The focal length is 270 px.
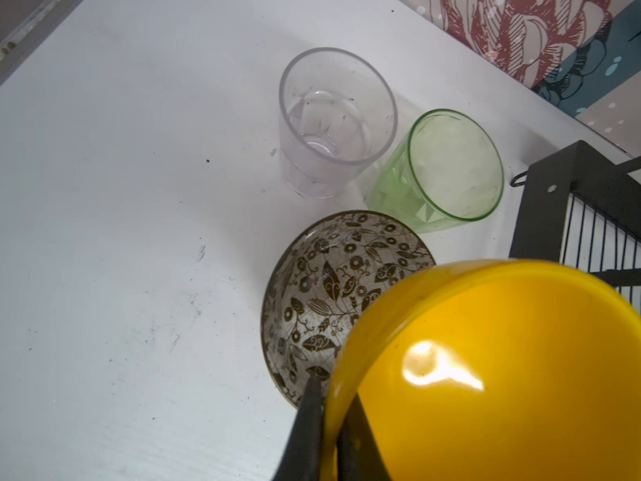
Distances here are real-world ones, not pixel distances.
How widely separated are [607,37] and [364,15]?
1.033 ft

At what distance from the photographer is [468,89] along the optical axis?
13.46 inches

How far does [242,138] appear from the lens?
0.826ft

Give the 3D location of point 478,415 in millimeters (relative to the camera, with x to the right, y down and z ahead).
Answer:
(69, 72, 118)

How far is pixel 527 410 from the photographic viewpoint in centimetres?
11.0

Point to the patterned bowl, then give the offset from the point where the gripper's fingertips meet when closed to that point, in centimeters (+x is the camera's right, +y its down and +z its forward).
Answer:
[320,291], offset (-0.2, -1.4, 10.3)

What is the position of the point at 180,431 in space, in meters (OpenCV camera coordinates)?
(-0.099, 0.126, 0.197)

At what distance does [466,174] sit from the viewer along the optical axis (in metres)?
0.223

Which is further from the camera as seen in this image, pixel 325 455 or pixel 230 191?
pixel 230 191

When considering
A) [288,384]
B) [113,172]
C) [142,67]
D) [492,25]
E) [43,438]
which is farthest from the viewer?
[492,25]

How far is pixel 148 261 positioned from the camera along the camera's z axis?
213mm

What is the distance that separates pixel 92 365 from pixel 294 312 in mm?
143

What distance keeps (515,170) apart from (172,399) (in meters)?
0.419

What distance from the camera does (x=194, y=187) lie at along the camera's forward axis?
23.2cm

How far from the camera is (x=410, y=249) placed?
6.73 inches

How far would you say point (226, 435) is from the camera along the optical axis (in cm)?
20.3

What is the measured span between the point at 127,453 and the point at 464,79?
1.592 feet

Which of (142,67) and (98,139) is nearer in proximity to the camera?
(98,139)
